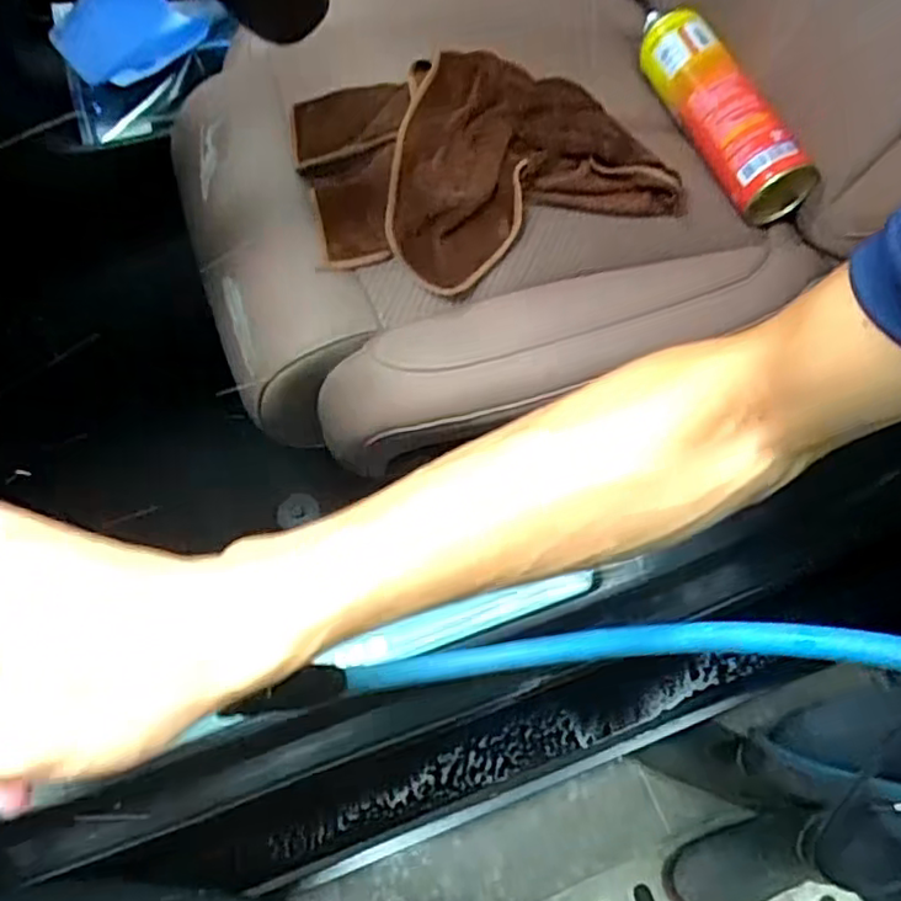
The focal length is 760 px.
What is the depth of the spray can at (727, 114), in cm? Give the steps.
Edges: (635, 0), (792, 210)
Real size ≈ 24.9 cm
Size in the image = √((792 − 635)² + (210 − 0)²) = 262 px
Depth = focal length × real size ÷ size in the image = 760 × 24.9 ÷ 262 = 72.2 cm
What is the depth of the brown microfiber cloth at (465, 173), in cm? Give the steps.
Edges: (324, 264), (646, 148)
Real size ≈ 28.2 cm
Size in the image = √((646 − 324)² + (264 − 148)²) = 342 px
Depth = focal length × real size ÷ size in the image = 760 × 28.2 ÷ 342 = 62.7 cm
